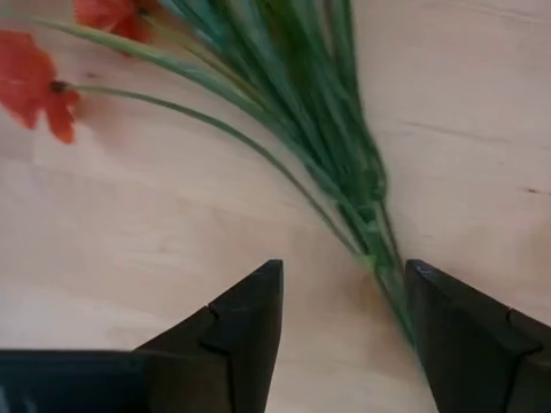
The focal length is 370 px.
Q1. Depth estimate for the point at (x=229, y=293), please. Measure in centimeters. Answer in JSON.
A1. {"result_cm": 8.0}

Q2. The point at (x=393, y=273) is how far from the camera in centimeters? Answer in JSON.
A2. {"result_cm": 13.7}

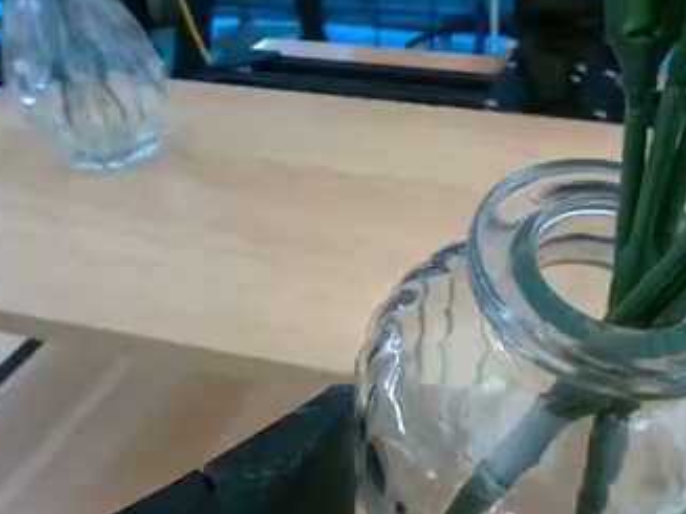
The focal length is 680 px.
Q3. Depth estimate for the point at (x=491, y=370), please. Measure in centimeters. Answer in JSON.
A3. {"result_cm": 8.7}

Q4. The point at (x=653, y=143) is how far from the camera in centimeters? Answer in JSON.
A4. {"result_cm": 7.3}

